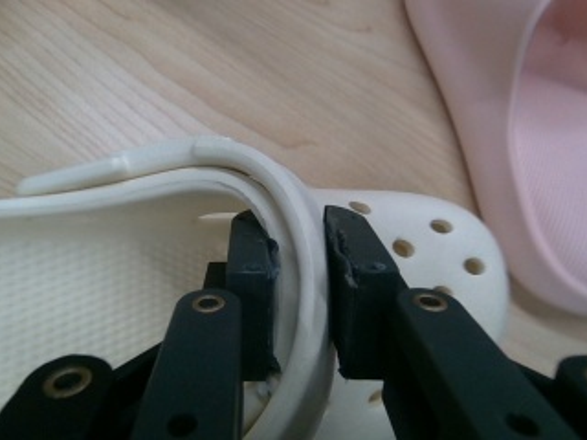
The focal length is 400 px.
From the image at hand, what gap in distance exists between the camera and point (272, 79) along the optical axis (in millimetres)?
237

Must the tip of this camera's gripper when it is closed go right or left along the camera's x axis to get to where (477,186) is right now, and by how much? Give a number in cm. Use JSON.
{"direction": "right", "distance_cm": 10.1}

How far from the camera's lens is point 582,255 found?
0.199 m

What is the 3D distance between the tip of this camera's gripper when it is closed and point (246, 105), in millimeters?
138

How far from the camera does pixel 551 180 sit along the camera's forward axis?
0.211m

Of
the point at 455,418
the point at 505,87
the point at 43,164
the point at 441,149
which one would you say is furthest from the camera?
the point at 441,149

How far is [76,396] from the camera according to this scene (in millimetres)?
52

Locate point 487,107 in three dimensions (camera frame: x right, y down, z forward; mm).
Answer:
(104, -61, 222)

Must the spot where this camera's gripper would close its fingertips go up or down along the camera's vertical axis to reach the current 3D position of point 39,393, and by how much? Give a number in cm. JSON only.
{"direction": "down", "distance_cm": 1.7}

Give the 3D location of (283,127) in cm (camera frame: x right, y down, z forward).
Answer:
(-0.6, -5.3, 22.7)

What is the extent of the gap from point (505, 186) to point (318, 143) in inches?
3.93

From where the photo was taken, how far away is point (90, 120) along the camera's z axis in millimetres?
207

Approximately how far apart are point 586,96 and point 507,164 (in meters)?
0.079

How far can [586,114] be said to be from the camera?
235 mm

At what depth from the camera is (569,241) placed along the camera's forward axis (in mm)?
201

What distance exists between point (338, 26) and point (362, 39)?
0.018 meters

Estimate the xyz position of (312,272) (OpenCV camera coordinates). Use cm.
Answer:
(0.4, 1.1, 8.5)

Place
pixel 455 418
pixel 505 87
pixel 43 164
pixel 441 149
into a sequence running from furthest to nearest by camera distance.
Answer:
pixel 441 149
pixel 505 87
pixel 43 164
pixel 455 418

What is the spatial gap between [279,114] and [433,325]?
0.601 feet

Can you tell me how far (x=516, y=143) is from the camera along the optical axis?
0.214m

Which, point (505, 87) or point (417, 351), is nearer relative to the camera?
point (417, 351)

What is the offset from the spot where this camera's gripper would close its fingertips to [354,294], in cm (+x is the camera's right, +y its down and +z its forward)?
(1.1, 0.7, -3.8)

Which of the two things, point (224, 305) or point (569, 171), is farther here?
point (569, 171)

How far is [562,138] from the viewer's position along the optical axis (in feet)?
0.726

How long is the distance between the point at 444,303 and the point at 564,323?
188 millimetres

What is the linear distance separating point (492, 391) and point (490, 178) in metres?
0.191

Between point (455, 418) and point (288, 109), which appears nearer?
point (455, 418)
